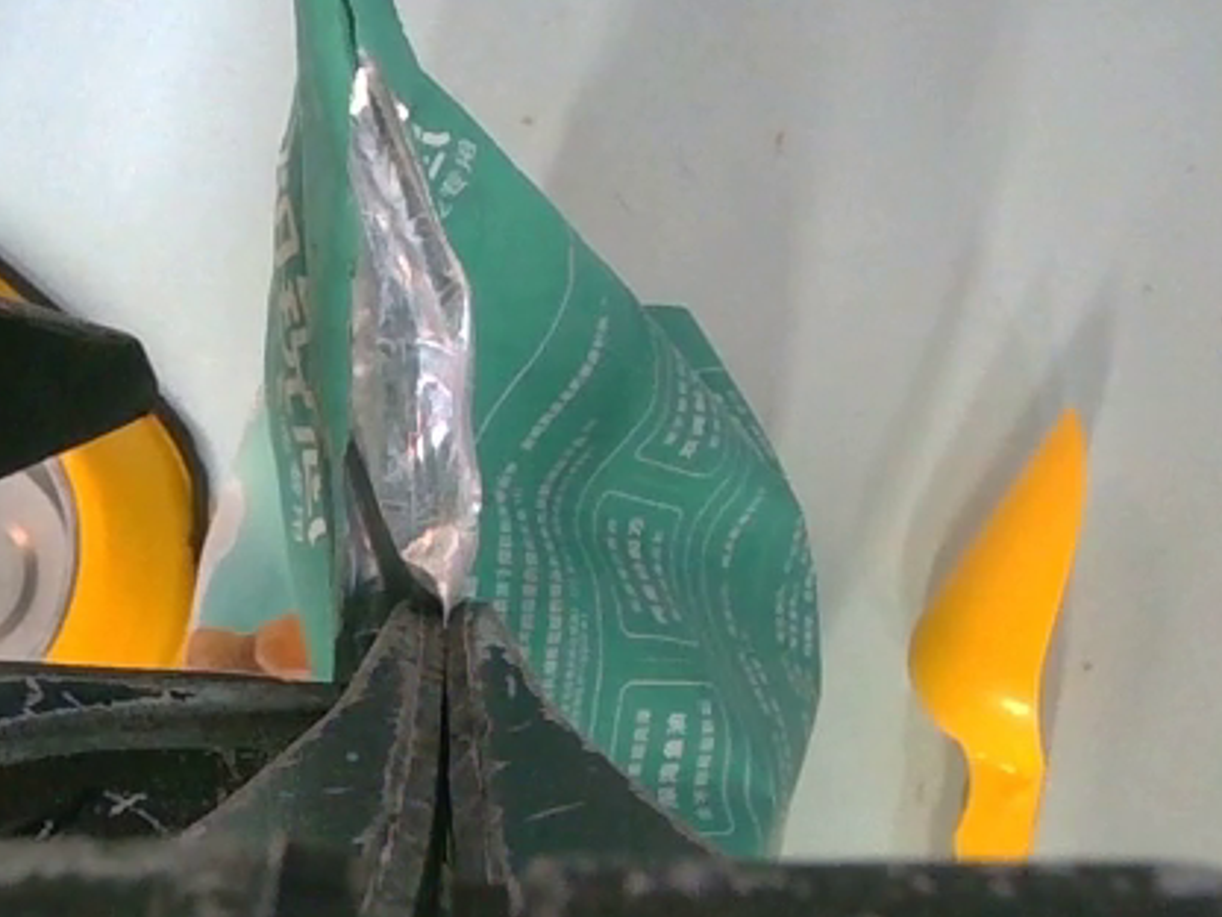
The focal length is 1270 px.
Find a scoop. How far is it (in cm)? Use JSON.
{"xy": [982, 639], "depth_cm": 40.3}
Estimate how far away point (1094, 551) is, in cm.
45.1
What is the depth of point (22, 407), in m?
0.197
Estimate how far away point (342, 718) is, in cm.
10.5
